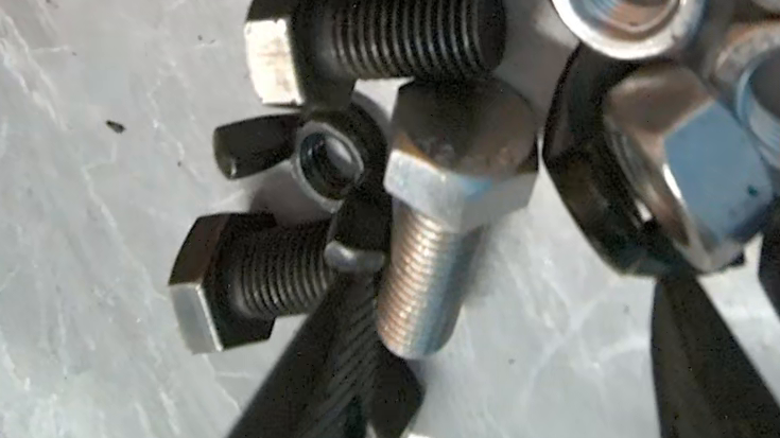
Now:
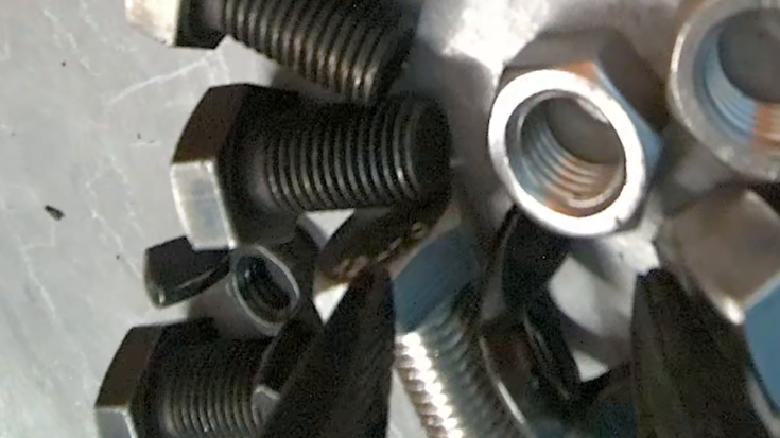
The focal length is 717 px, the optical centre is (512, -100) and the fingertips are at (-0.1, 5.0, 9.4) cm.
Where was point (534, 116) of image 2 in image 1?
out of view
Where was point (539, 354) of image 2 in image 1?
[605, 179]
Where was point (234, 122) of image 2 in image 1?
out of view
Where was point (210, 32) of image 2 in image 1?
out of view
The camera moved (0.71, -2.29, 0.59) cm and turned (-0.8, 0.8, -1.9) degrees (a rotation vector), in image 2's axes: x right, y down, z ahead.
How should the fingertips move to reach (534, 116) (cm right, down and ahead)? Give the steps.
Same point in image 1: out of view, so can't triangulate
Depth by eye ≈ 10.4 cm
Right of the camera ≈ 0.3 cm
Down from the camera ≈ 2.9 cm
From the fingertips = (right, down, depth) − fingertips = (0.3, 2.9, 10.4) − (-0.1, 5.0, 9.4) = (0.4, -2.1, 1.0) cm
Between the fingers? no
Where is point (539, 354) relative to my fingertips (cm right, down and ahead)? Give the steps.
Same point in image 1: (605, 179)
Lens distortion: small
Without the rotation = (605, 179) rotated by (0.8, -0.8, 1.9) degrees = (585, 170)
Parallax in y = 170 − 354 = -184 px
Pixels from centre = 170 − (-100) = 270 px
Depth = (focal length × move down − pixels from centre × move ahead) / parallax = (717 × (-2.29) − 270 × 0.59) / (-184) = (-1641.93 − 159.3) / (-184) = -1801.23 / (-184) = 9.8 cm
Right of the camera ≈ 0.4 cm
Down from the camera ≈ 5.8 cm
From the fingertips = (right, down, depth) − fingertips = (0.4, 5.8, 9.8) − (-0.1, 5.0, 9.4) = (0.5, 0.8, 0.4) cm
Between the fingers? yes
